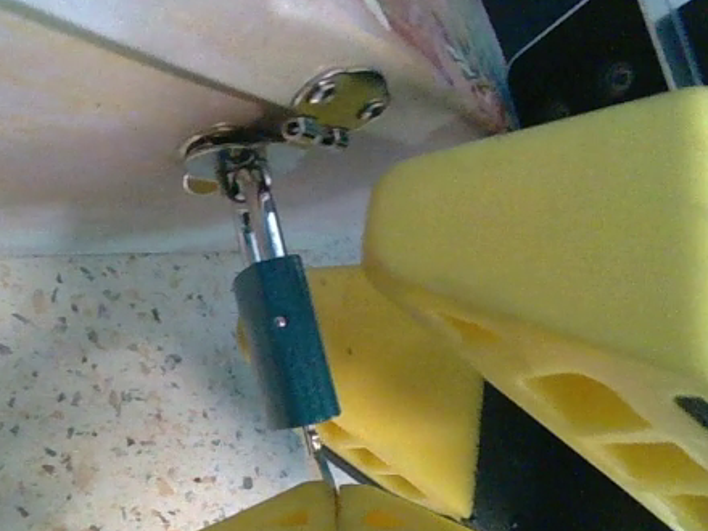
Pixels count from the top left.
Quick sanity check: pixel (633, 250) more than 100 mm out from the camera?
No

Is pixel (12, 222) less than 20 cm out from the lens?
Yes

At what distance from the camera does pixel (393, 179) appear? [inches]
2.9 in

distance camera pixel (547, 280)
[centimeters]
6.4 cm

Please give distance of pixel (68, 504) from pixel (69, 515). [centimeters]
0.2 cm

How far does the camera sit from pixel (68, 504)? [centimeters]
11.4 cm

